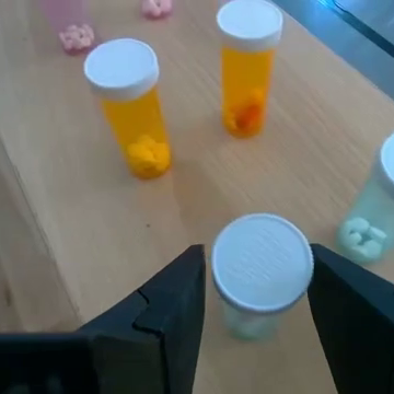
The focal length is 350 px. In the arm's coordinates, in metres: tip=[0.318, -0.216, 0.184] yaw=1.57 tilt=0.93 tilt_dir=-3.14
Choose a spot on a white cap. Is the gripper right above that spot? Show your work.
White cap: pixel (261, 259)
Spot straight below the gripper: (261, 257)
Offset right in the image ≈ -0.002 m
Offset up in the image ≈ -0.008 m
Image right, in the arm's axes = (cos(yaw), sin(yaw)) = (cos(1.57), sin(1.57)) = (0.001, 1.000)
Image up, in the arm's axes = (-sin(yaw), cos(yaw)) = (-1.000, 0.001)
Move = offset right × image right + offset up × image up = -0.002 × (0.001, 1.000) + (-0.008) × (-1.000, 0.001) = (0.008, -0.002) m
Target = tip + move = (0.318, -0.216) + (0.008, -0.002) = (0.326, -0.218) m
Length of the move = √(0.008² + (-0.002)²) = 0.008 m
Lined up (within 0.02 m)? 0.008 < 0.02, so yes
